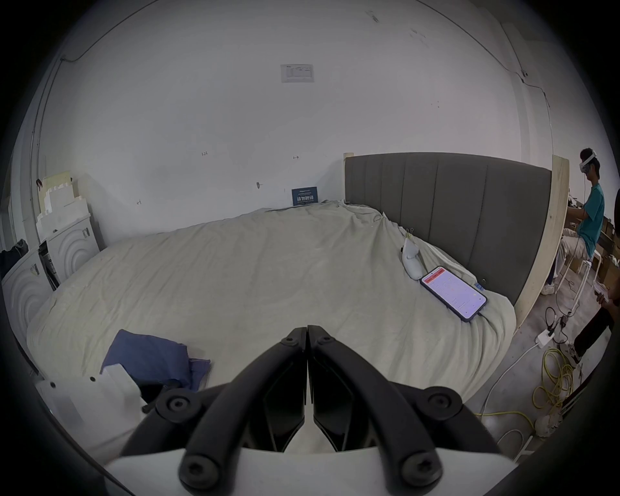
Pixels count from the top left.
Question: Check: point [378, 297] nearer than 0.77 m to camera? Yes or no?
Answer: yes

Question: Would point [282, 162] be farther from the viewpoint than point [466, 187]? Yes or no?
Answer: yes

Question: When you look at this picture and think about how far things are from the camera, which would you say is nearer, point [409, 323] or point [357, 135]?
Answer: point [409, 323]

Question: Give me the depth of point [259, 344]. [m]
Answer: 0.290 m

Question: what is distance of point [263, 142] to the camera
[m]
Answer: 1.047 m

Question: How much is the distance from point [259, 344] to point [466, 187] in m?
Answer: 0.564 m

